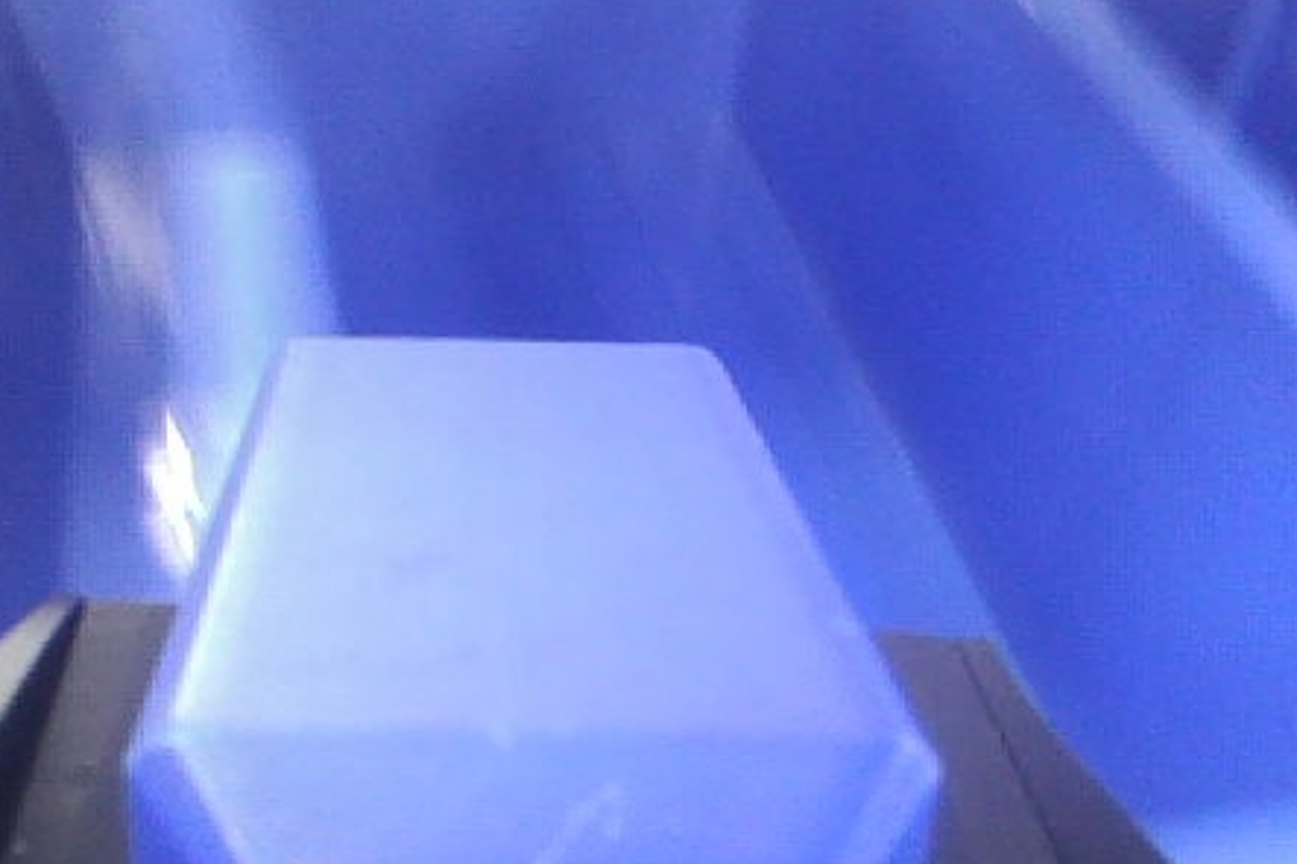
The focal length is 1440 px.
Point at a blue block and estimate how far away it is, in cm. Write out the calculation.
Position in the image: (534, 774)
Edges: (133, 760), (932, 760)
Size in pixels = 932 - 133 = 799 px
Actual size: about 4.2 cm
Depth = focal length * actual size / size in pixels = 1440 * 4.2 / 799 = 7.6 cm
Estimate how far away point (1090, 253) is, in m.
0.382
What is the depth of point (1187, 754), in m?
0.360
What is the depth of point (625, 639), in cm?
8.8
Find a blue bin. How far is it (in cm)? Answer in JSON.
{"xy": [144, 77], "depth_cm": 58.5}
